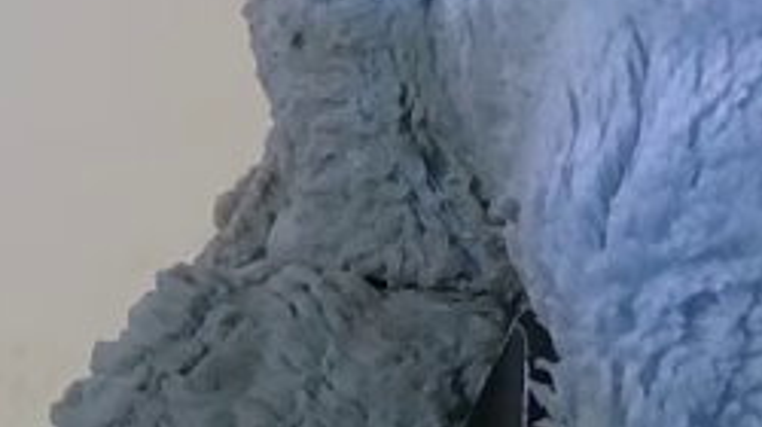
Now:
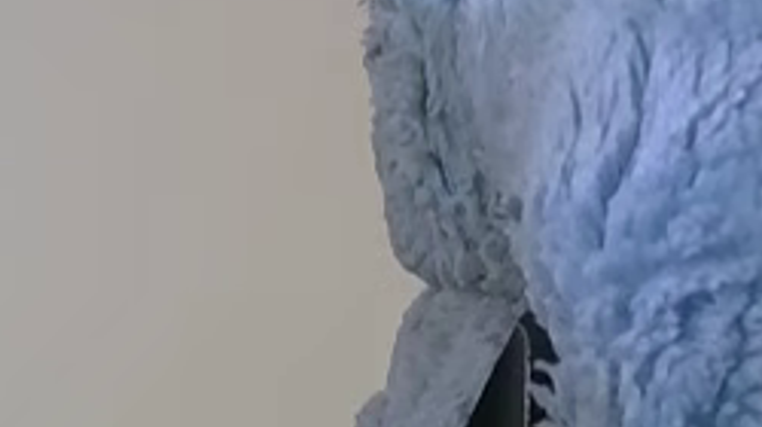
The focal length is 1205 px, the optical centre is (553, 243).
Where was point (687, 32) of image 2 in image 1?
moved
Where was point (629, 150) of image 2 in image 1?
moved
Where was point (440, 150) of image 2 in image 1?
moved
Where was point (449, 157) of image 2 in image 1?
moved
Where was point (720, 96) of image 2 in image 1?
moved
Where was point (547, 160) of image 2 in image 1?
moved
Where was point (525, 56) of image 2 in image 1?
moved
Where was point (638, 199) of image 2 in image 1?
moved
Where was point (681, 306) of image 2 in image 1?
moved
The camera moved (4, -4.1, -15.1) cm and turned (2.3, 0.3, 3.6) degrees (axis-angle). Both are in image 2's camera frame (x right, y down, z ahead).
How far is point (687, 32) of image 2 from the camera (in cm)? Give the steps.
In image 1: it moved, so can't triangulate
Depth by eye ≈ 8.4 cm
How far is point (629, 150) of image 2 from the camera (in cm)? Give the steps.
In image 1: it moved, so can't triangulate
Depth by eye ≈ 8.1 cm
